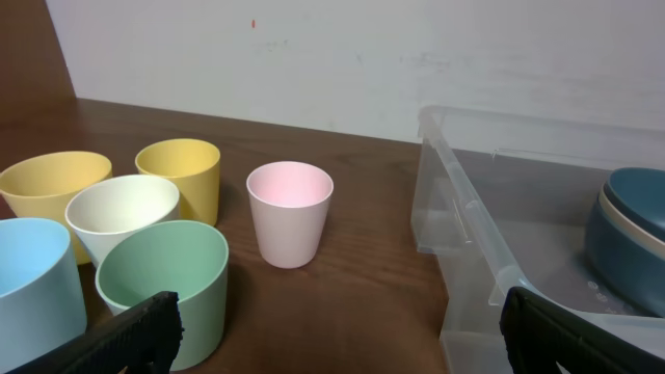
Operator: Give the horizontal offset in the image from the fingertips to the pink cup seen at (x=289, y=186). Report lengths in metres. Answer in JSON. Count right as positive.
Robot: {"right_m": -0.046}
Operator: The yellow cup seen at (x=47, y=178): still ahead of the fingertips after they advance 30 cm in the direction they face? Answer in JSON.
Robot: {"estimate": false}
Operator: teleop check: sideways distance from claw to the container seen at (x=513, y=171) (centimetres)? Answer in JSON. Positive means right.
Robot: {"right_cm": 20.7}
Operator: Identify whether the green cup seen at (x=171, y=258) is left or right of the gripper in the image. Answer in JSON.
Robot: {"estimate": "left"}
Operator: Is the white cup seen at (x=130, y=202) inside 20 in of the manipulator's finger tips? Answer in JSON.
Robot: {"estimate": true}
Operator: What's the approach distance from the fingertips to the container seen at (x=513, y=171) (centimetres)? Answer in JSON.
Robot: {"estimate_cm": 28.7}
